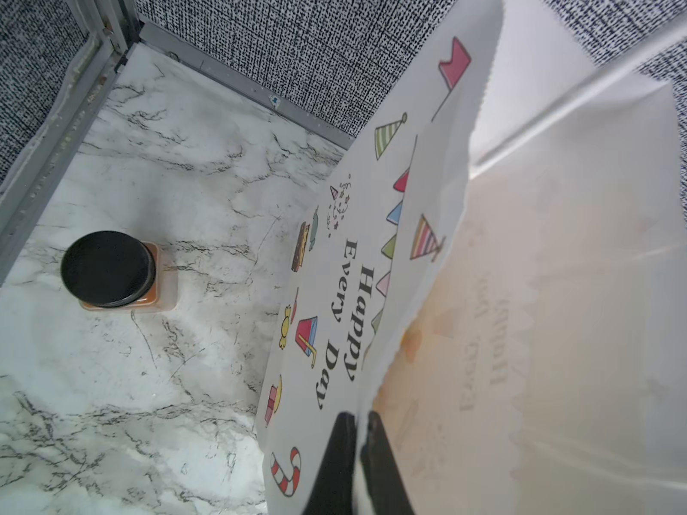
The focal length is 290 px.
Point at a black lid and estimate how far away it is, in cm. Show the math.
Location: (107, 267)
Endpoints: (108, 231), (108, 307)
Apparent span = 307 − 231 = 76 px
Actual span ≈ 4.2 cm
Distance from the camera = focal length × actual span / apparent span = 290 × 4.2 / 76 = 16.0 cm
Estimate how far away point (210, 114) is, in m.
0.31
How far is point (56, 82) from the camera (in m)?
0.30
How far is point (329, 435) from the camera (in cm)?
8.3
